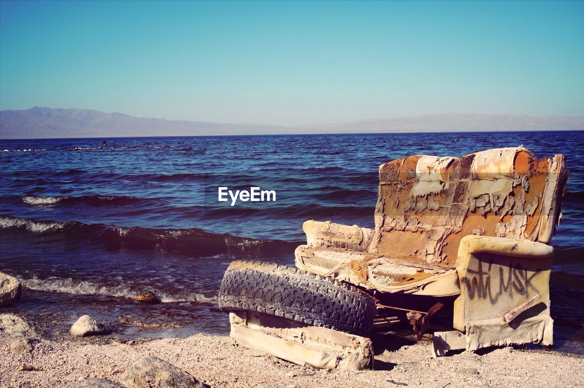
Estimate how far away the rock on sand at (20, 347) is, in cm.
377.5
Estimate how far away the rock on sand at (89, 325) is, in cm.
449.6
